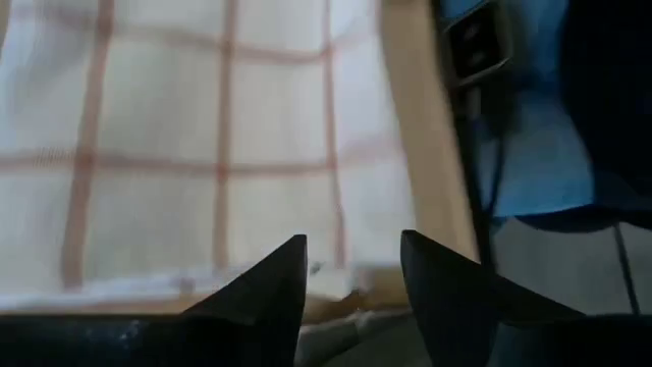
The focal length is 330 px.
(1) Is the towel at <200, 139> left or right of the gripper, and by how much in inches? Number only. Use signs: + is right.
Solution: -3.0
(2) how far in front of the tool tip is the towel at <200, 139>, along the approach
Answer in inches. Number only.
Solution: 2.7
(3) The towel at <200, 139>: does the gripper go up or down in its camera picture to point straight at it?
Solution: up
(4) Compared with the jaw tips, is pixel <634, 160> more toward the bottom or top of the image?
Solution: top
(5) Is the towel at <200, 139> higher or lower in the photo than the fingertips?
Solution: higher
